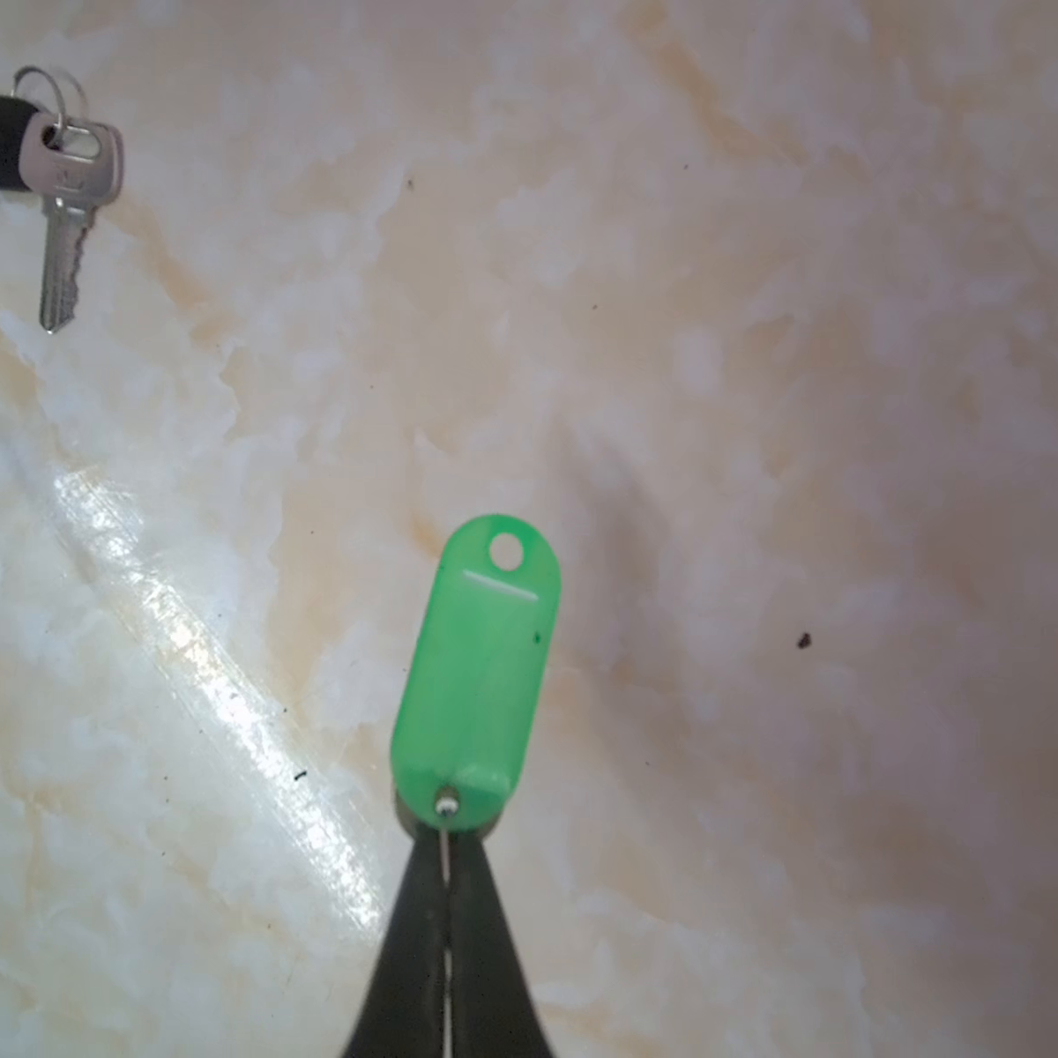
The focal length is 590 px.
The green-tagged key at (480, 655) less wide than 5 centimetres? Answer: yes
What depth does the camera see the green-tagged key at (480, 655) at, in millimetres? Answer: around 96 millimetres
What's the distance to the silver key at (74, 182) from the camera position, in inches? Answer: around 6.3 inches
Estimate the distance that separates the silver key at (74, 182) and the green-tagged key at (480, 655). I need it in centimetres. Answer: around 16.3 centimetres
